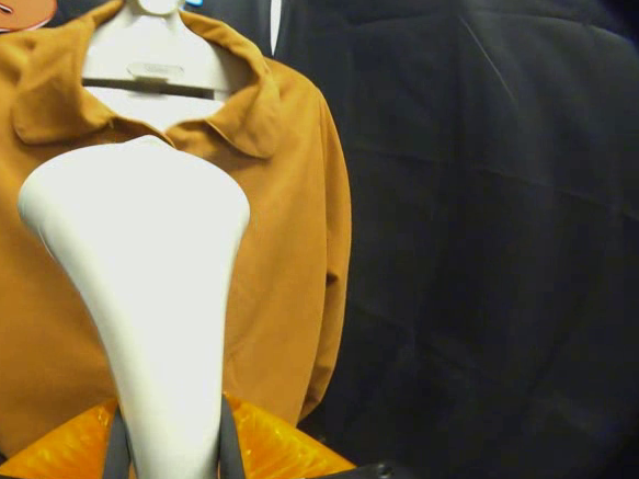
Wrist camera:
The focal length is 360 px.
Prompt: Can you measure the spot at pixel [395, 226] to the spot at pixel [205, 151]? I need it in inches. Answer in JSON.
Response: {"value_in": 23.4}

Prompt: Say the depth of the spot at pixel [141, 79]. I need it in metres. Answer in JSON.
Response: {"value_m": 0.240}

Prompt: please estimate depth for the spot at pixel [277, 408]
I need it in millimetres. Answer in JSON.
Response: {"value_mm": 352}

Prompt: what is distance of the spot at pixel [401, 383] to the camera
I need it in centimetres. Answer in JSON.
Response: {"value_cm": 74.6}

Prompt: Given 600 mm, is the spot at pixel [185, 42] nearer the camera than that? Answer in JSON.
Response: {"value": true}

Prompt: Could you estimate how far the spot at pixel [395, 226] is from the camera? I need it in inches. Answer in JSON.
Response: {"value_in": 31.7}

